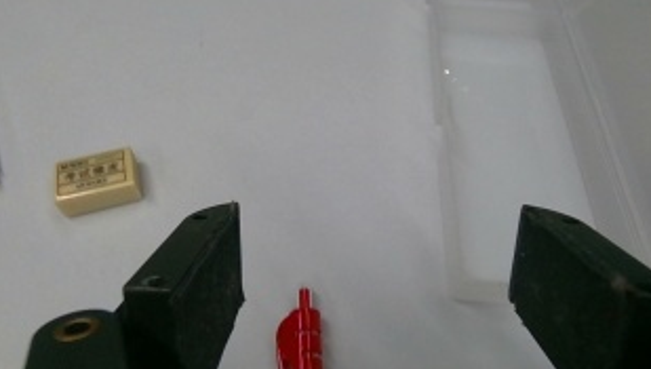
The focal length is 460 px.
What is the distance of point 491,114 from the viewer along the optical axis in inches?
9.26

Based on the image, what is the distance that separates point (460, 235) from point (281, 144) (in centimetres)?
9.3

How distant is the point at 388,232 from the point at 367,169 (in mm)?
34

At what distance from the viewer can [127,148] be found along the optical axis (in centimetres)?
20.4

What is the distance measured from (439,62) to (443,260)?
0.12m

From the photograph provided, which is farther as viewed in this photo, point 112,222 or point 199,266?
point 112,222

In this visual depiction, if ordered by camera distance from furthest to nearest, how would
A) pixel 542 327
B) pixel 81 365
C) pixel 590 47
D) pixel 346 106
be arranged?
pixel 590 47 > pixel 346 106 > pixel 542 327 > pixel 81 365

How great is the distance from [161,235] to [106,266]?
2.4 centimetres

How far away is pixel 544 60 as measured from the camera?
26.1 centimetres

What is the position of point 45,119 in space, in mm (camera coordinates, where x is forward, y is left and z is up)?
(229, 138, 32)

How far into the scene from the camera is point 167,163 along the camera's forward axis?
213 mm

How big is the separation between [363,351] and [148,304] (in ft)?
0.38

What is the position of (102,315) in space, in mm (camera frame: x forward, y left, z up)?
(68, 33, -20)

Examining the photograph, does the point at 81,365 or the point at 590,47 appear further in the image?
the point at 590,47

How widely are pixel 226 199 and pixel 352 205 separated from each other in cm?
5.6

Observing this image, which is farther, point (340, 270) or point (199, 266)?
point (340, 270)

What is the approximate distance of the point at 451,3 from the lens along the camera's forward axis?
0.958ft

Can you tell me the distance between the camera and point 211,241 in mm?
83

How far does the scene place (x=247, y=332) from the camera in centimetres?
16.9

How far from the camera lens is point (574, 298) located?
7.7 cm

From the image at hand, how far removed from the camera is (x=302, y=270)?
183 millimetres

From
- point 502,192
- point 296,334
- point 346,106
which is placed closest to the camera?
point 296,334

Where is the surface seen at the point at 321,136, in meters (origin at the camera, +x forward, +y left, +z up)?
(0.225, 0.002, 0.023)
